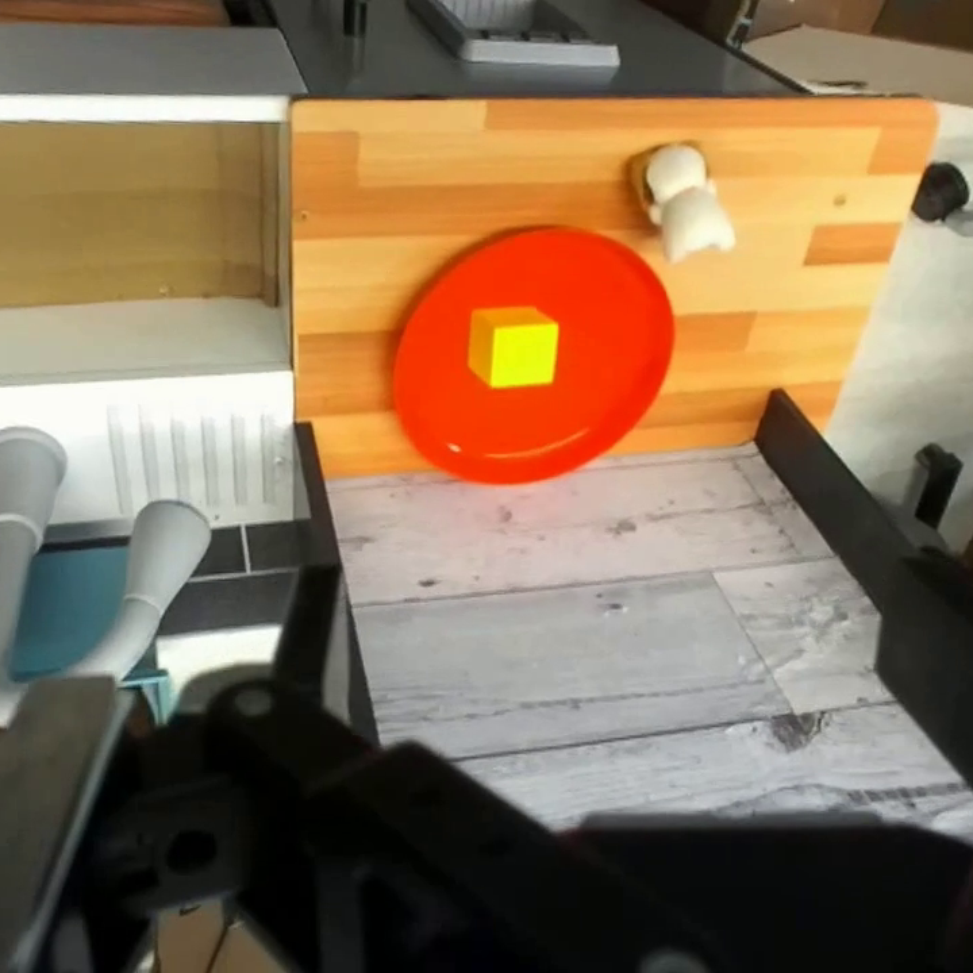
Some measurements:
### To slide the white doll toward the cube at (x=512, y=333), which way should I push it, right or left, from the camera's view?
Left

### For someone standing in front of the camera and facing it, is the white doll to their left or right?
Left

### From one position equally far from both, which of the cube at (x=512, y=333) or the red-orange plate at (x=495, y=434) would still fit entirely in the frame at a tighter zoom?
The cube

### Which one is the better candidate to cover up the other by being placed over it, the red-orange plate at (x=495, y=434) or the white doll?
The red-orange plate

